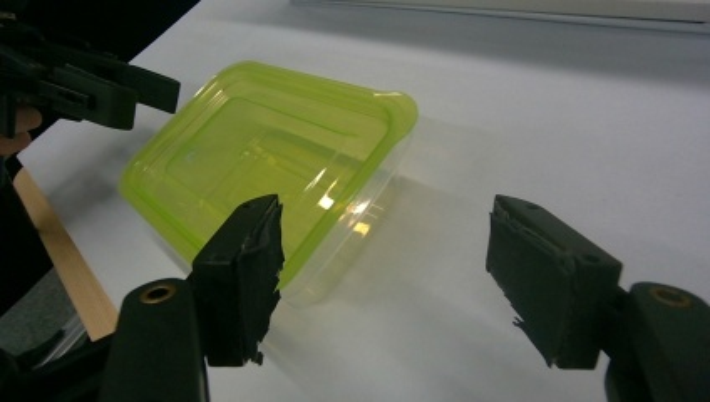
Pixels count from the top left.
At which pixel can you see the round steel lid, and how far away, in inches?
not found
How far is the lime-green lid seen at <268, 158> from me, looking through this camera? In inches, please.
approx. 9.1 inches
